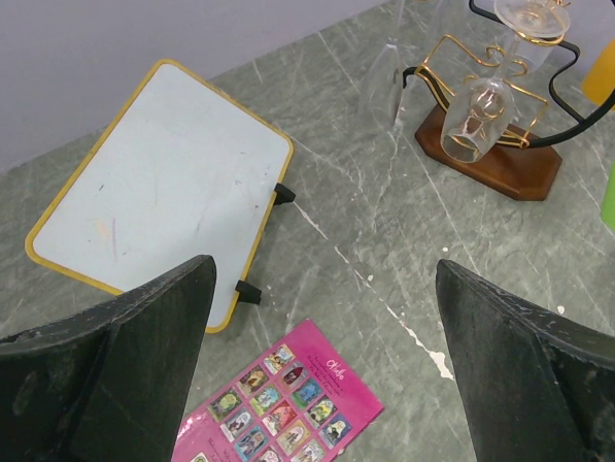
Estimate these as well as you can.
The off-center distance of the booklet from the gripper centerline is 3.6 centimetres left.
For the fingertips to be even with the booklet, the arm must advance 4.1 centimetres.
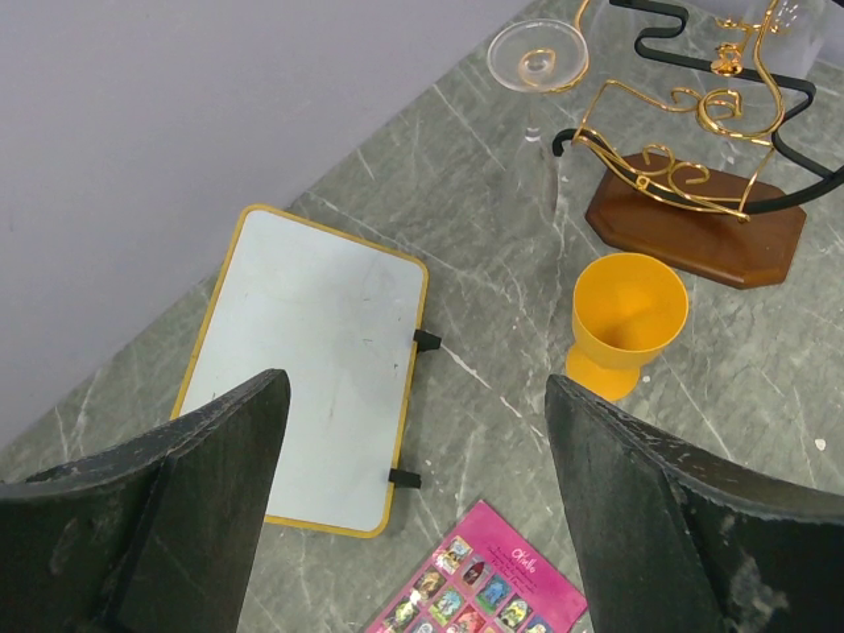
The off-center distance of the booklet from the gripper centerline is 5.7 centimetres right.
For the fingertips to be even with the booklet, the arm must advance 3.8 centimetres.
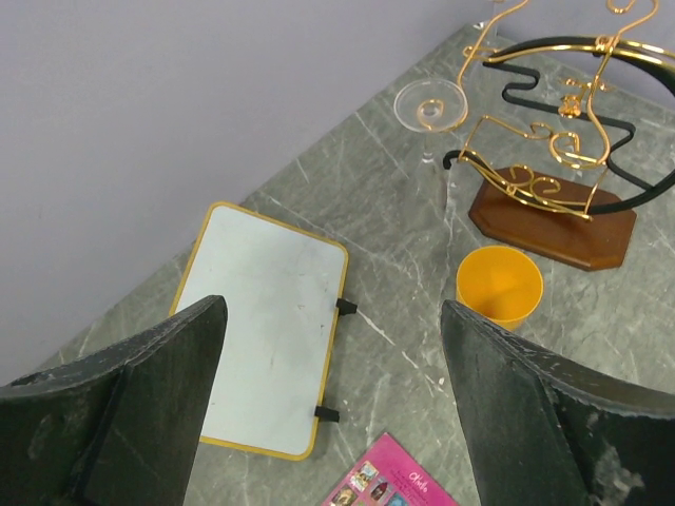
The off-center distance of the booklet from the gripper centerline is 5.9 centimetres right.
For the fingertips to be even with the booklet, the arm must advance 3.1 centimetres.
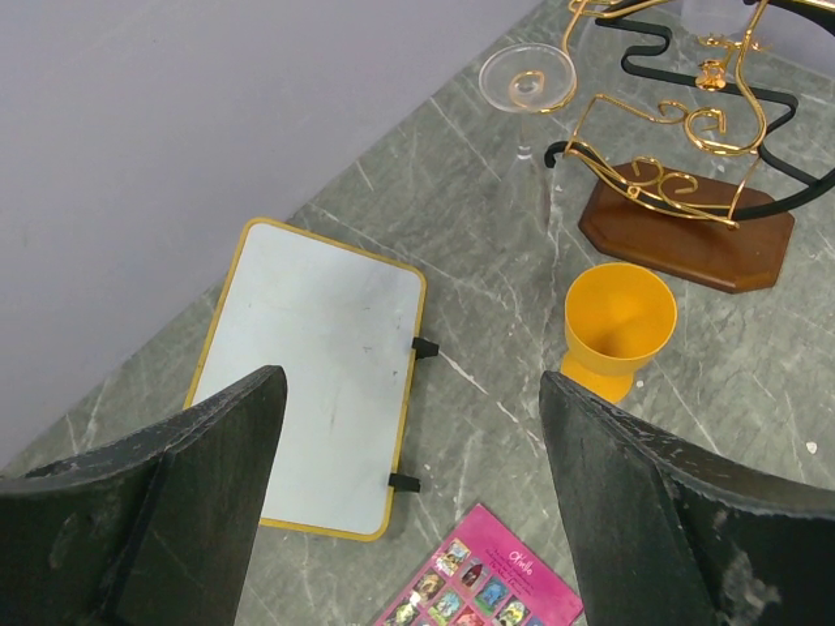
The off-center distance of the booklet from the gripper centerline is 6.2 centimetres right.
For the fingertips to be even with the booklet, the arm must advance 3.8 centimetres.
